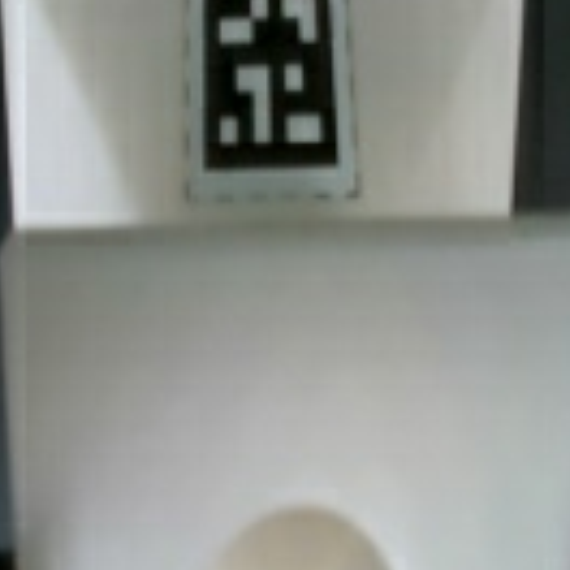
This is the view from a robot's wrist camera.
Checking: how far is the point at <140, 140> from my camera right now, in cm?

9.7

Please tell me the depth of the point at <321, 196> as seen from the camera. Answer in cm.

10.9

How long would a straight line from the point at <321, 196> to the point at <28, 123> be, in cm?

4.5

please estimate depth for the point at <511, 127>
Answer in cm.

11.9

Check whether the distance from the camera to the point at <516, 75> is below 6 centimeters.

No.

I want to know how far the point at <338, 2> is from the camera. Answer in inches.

4.3

